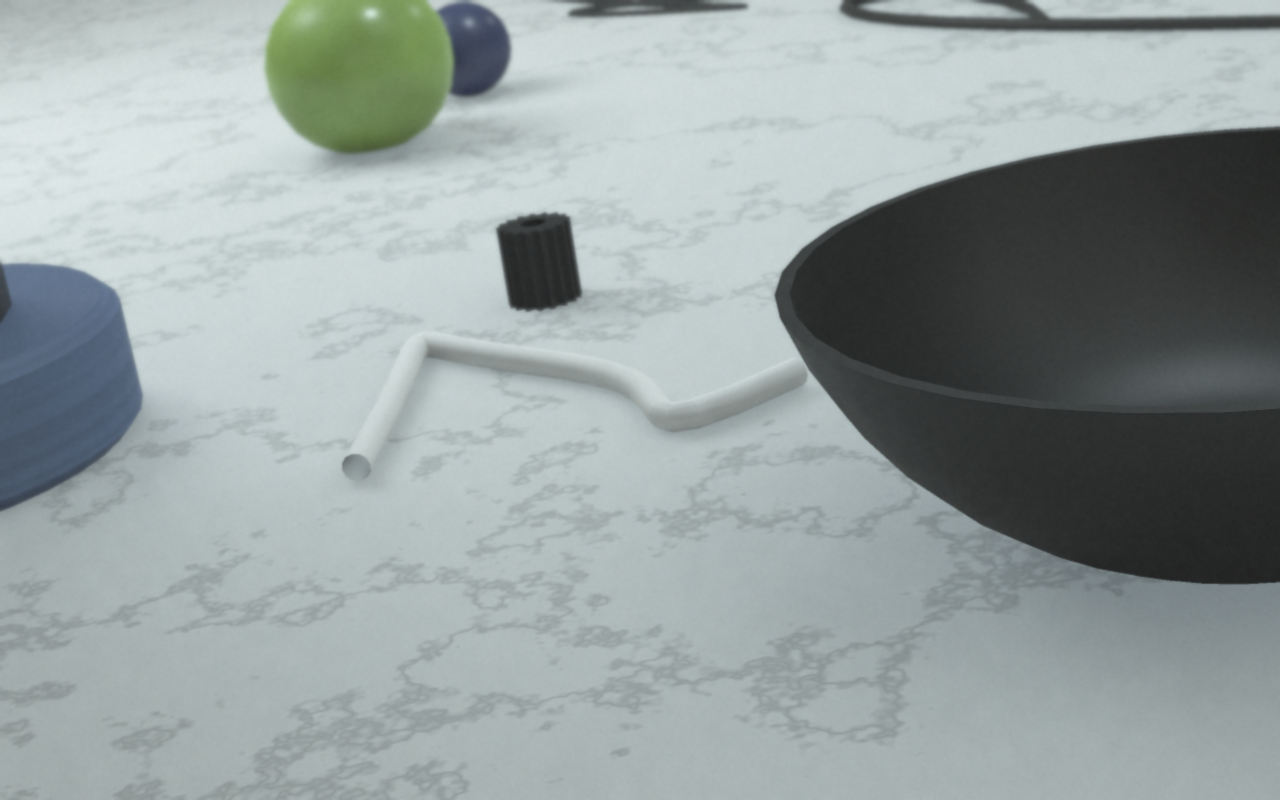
the gear near <539, 261> depth estimate: 60 centimeters.
the ball near <475, 47> behind the spot at <1137, 88> (depth): 13 centimeters.
distance the ball near <475, 47> to the gear near <539, 261>: 30 centimeters.
Distance (the spot at <279, 640>, the spot at <502, 516>): 6 centimeters.
distance from camera to the spot at <1221, 411>: 32 centimeters.
further back: the spot at <1219, 118> or the spot at <238, 487>: The spot at <1219, 118>.
measured depth of the spot at <279, 640>: 42 centimeters.
